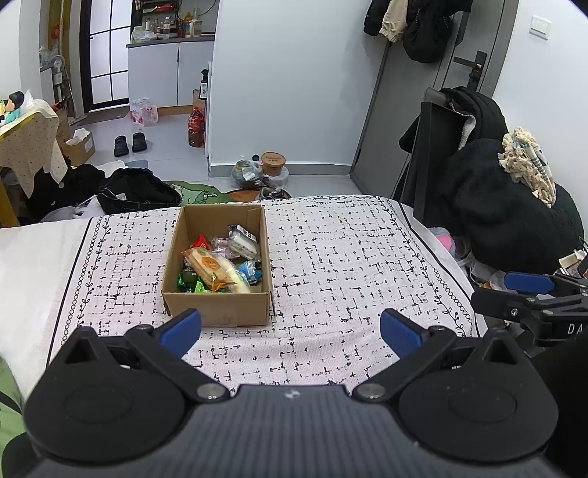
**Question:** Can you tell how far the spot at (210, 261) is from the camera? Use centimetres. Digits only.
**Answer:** 41.1

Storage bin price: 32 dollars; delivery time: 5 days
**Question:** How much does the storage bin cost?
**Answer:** 32 dollars

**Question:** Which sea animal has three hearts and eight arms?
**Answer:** An octopus

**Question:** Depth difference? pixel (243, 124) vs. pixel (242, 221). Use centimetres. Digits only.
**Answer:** 86.9

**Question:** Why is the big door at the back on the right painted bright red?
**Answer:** It isn't red; the door at the back on the right is grey.

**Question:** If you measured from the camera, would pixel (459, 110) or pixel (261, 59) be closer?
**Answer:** pixel (459, 110)

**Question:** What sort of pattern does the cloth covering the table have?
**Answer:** It is white with small black speckles scattered all over it.

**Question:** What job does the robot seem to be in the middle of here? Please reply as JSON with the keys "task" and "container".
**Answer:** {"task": "handling packaged items in a box, perhaps picking or packing them", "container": "open cardboard box"}

